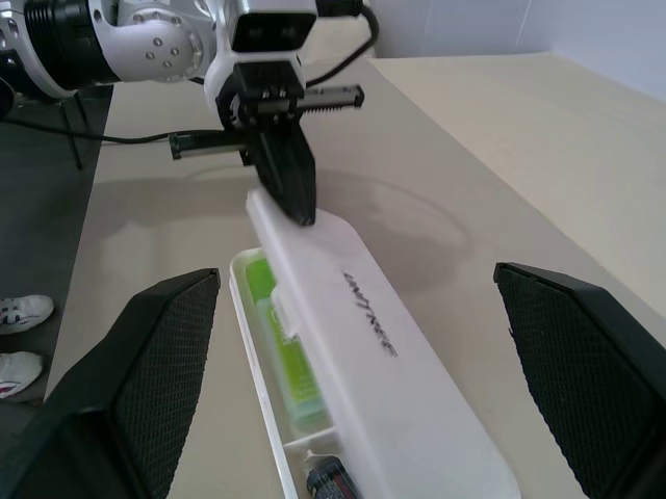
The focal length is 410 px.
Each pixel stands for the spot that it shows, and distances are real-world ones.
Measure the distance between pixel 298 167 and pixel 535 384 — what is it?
0.182 m

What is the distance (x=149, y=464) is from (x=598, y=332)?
0.075 meters

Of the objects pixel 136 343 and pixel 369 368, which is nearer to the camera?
pixel 136 343

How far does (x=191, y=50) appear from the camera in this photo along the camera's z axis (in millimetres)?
275

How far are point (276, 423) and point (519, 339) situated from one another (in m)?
0.153

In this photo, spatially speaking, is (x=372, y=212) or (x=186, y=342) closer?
(x=186, y=342)

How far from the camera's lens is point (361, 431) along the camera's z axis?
157 millimetres

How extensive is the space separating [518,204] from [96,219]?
0.388m

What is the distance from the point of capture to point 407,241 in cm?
33.7

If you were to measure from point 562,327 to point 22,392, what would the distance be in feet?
3.773

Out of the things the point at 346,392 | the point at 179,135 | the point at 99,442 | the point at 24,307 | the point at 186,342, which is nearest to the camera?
the point at 99,442

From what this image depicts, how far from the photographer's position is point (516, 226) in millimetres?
373

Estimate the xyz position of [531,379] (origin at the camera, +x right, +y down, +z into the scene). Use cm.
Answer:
(4.3, 2.8, 8.7)

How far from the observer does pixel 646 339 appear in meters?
0.064

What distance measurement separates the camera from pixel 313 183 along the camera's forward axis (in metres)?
0.239

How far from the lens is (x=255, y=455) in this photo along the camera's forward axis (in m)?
0.215

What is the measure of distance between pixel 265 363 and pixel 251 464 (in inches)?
2.04

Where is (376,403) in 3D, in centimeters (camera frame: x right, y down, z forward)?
(2.0, 6.3, 16.6)

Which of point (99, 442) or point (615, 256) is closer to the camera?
point (99, 442)

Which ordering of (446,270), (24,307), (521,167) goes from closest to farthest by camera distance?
1. (446,270)
2. (521,167)
3. (24,307)

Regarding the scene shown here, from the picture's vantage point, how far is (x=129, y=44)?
26.8 centimetres

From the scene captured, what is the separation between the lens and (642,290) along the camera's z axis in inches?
13.04

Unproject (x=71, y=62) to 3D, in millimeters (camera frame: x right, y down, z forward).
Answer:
(-173, -126, 275)
